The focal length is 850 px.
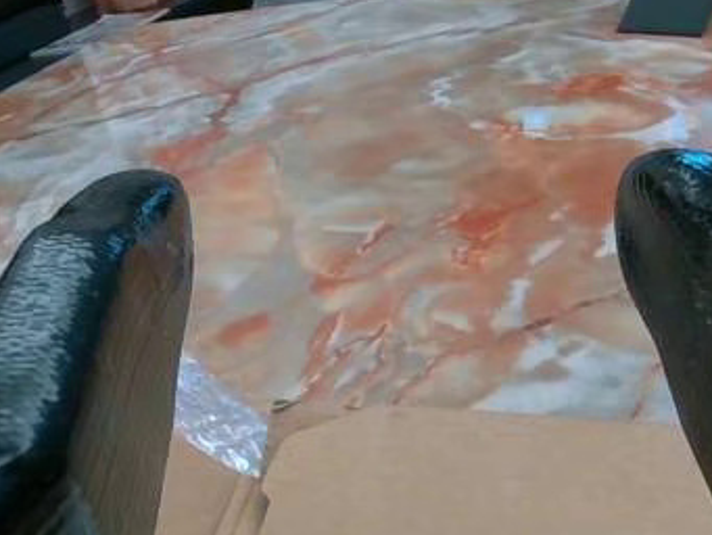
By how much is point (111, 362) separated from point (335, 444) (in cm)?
22.5

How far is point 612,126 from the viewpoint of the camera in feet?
1.617

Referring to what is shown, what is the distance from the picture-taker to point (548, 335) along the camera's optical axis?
330 millimetres

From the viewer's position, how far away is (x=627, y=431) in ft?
0.857

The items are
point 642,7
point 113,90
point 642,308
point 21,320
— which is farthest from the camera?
point 113,90

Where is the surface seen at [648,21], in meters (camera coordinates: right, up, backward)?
(0.211, 0.179, -0.624)

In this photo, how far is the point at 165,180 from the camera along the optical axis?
93 millimetres

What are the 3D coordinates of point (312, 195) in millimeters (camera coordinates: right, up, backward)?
(-27, 42, -491)

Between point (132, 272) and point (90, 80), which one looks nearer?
point (132, 272)

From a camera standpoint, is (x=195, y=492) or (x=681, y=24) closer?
(x=195, y=492)

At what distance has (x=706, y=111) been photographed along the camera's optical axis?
486mm

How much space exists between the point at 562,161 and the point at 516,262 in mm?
107

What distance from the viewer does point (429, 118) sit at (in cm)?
56.3

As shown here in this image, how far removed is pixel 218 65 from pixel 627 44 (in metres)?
0.377

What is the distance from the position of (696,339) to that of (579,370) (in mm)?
234

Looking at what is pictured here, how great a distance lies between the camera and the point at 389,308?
1.212 feet

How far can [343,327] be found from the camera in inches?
14.30

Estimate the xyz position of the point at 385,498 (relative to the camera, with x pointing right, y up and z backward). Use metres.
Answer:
(0.008, -0.069, -0.257)

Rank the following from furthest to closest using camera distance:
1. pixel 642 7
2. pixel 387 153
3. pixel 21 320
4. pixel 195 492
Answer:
pixel 642 7
pixel 387 153
pixel 195 492
pixel 21 320

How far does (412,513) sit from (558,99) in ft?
1.195

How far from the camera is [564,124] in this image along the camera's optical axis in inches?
19.95

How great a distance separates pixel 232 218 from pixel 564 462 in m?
0.279

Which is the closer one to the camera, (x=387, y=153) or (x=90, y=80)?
(x=387, y=153)
